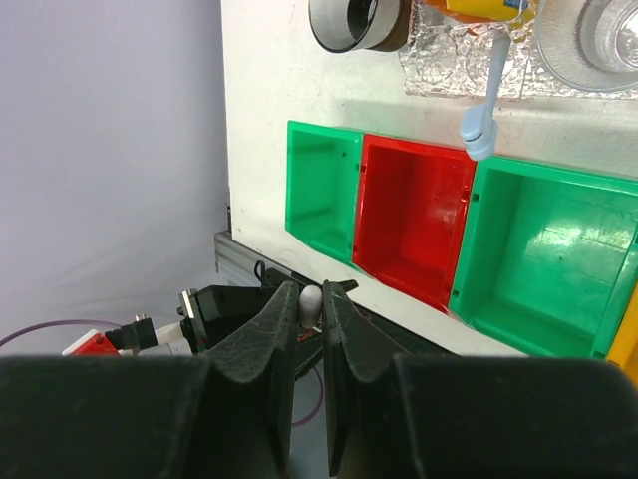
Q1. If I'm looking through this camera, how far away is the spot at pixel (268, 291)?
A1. About 28.2 centimetres.

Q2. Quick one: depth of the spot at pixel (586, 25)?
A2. About 25.5 centimetres.

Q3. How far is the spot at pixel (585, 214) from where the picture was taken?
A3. About 32.9 centimetres.

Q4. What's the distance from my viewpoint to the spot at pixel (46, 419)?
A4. About 3.0 centimetres.

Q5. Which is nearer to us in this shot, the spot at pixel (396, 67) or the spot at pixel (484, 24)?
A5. The spot at pixel (484, 24).

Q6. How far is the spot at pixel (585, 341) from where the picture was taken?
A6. About 34.1 centimetres.

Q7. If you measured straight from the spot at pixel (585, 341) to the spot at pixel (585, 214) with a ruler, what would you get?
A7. About 11.3 centimetres.

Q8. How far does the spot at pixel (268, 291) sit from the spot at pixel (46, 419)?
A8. About 25.4 centimetres.

